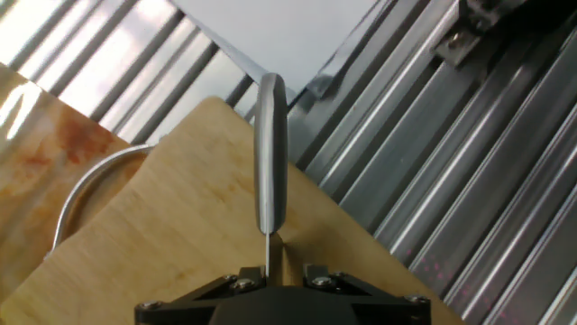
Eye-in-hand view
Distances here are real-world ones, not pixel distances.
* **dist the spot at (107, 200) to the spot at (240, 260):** 0.117m
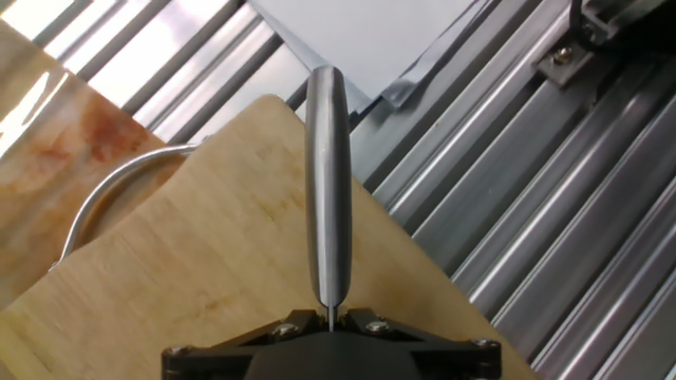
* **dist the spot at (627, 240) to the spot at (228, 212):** 0.271m
